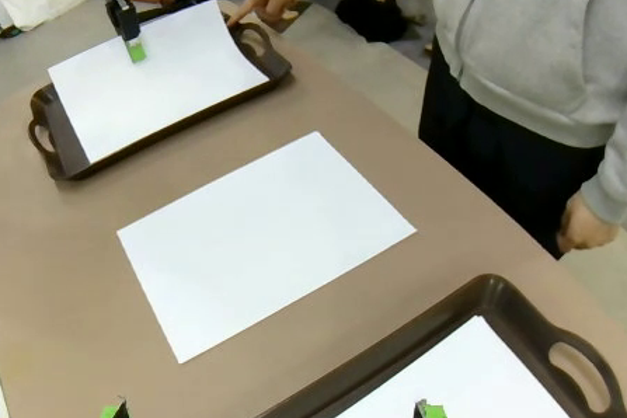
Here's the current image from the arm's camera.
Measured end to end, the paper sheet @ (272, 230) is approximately 0.294 meters.
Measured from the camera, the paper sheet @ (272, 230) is 0.579 meters away.
